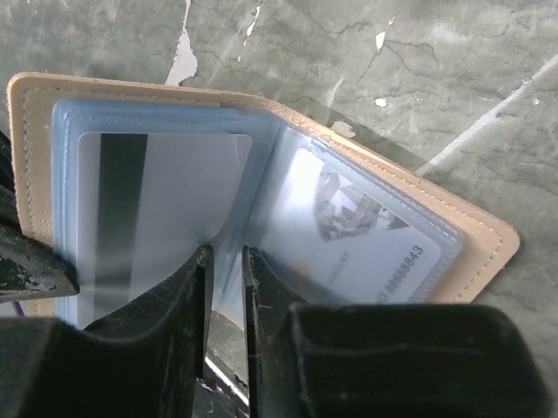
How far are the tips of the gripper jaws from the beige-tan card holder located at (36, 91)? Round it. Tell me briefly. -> 3 in in a straight line.
